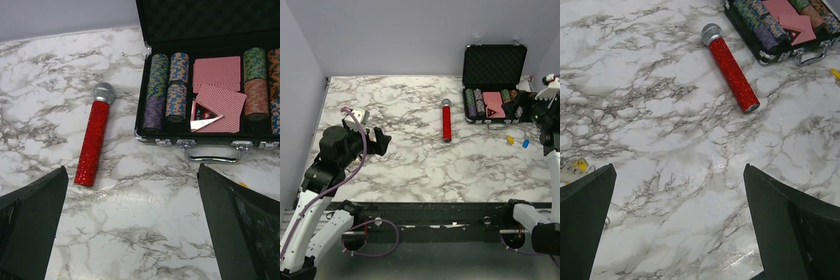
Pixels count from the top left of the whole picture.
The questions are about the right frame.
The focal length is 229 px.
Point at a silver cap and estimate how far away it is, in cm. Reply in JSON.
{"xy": [711, 33], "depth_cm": 52.7}
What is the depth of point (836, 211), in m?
0.08
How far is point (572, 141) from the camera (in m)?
0.42
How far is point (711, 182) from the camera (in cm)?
43.3
